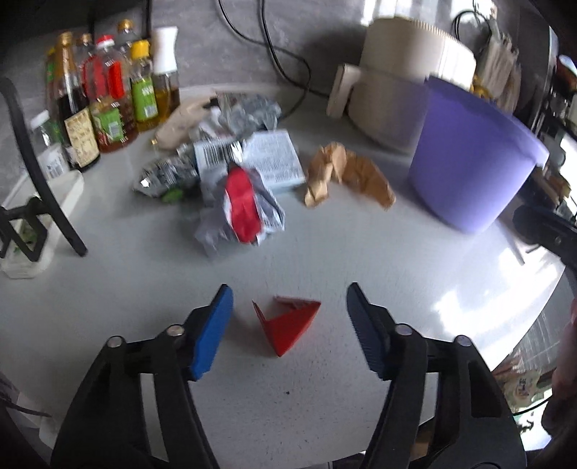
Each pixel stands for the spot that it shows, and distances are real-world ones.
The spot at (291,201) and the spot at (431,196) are 17.8 centimetres apart.
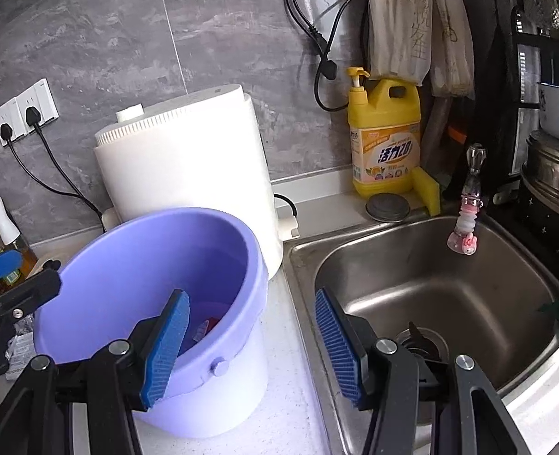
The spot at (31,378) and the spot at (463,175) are 62.0 centimetres apart.
